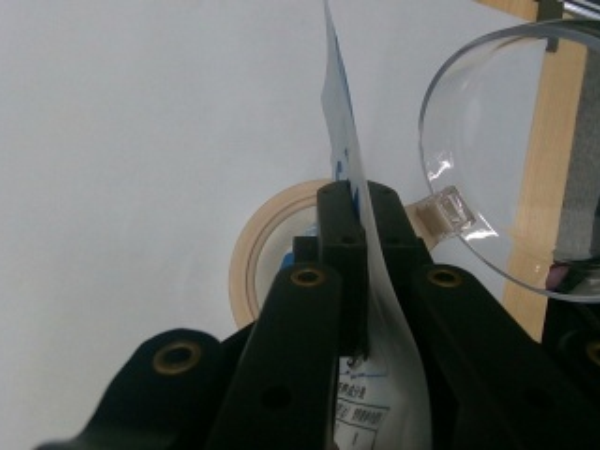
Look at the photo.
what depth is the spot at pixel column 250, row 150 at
0.256 m
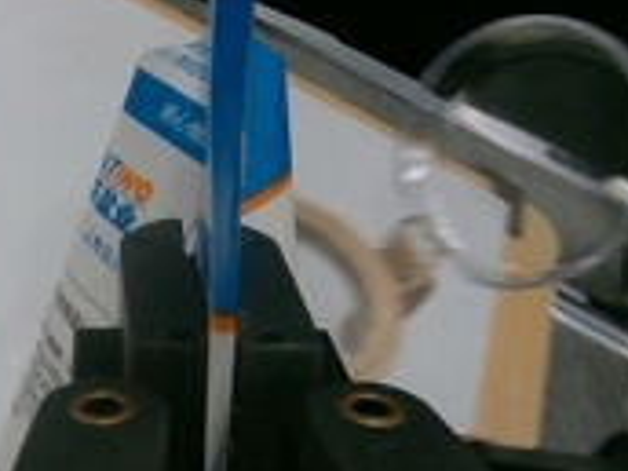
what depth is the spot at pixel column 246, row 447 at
0.085 m
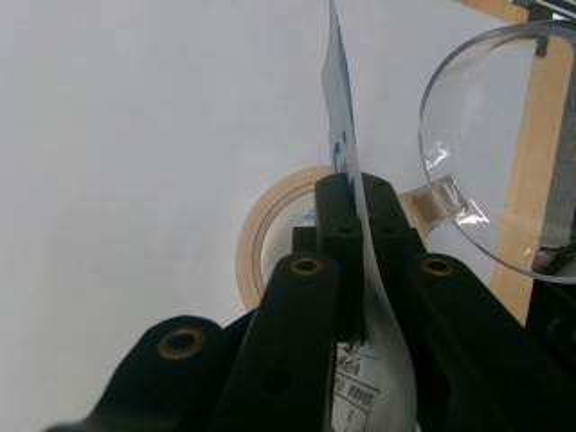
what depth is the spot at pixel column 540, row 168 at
0.288 m
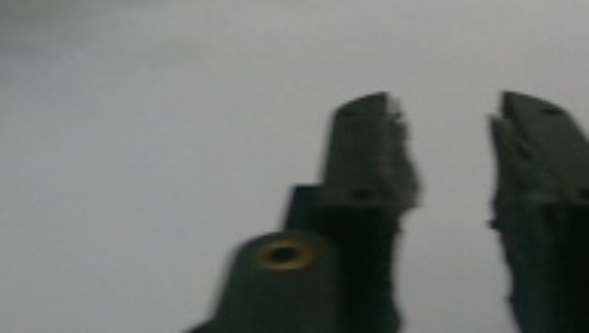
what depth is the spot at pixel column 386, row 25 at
0.332 m
